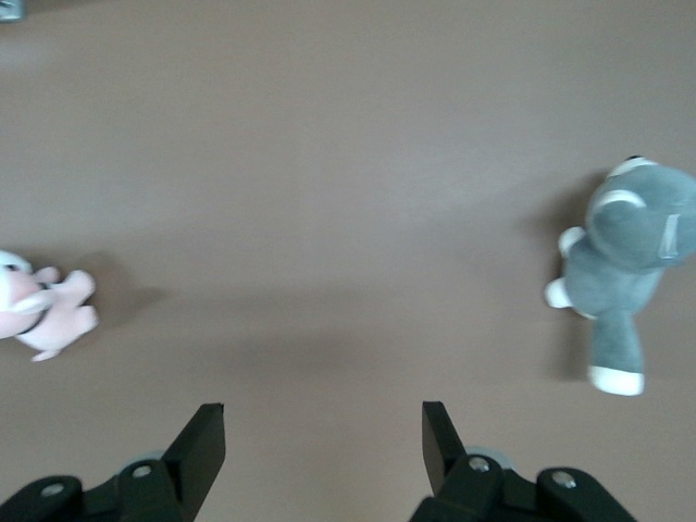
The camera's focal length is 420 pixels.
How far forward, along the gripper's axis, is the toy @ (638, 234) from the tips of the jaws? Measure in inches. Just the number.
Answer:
10.8
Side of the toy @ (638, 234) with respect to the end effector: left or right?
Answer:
right
